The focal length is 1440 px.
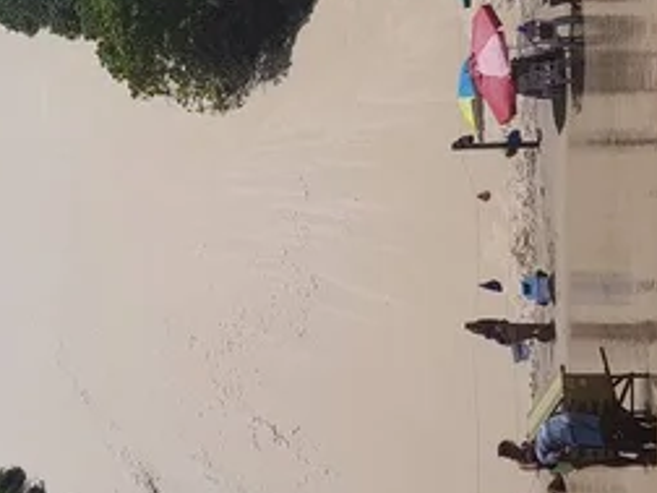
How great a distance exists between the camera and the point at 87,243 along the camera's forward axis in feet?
107

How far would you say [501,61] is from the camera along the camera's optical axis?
16.5m

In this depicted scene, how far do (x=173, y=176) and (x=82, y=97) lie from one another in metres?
5.48

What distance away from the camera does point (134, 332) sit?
2952cm

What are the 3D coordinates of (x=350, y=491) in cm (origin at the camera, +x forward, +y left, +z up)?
(2054, -31, -350)

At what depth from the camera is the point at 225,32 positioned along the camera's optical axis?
24454 mm

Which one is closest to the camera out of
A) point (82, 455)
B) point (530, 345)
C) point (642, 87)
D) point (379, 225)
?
point (642, 87)

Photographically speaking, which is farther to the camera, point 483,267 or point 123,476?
point 123,476

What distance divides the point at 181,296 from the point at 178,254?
2.95ft

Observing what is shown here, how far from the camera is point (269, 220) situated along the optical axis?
81.3ft

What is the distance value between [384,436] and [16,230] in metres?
20.7

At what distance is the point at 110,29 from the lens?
23.9 meters

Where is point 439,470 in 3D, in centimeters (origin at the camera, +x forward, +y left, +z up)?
(1848, -142, -287)

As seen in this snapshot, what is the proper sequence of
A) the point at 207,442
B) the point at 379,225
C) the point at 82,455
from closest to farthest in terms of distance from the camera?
the point at 379,225 < the point at 207,442 < the point at 82,455

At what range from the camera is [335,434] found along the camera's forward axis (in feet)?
69.6

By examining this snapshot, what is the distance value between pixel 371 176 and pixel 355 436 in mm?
3885

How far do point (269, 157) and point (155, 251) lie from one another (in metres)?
5.08

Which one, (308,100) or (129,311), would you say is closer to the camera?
(308,100)

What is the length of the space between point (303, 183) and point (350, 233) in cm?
226

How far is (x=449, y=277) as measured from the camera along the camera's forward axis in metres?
18.8

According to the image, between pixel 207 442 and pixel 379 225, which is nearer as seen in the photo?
pixel 379 225

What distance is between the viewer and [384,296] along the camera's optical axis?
20.4 metres

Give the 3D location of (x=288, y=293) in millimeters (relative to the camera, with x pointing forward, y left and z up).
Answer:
(23600, 666, -771)
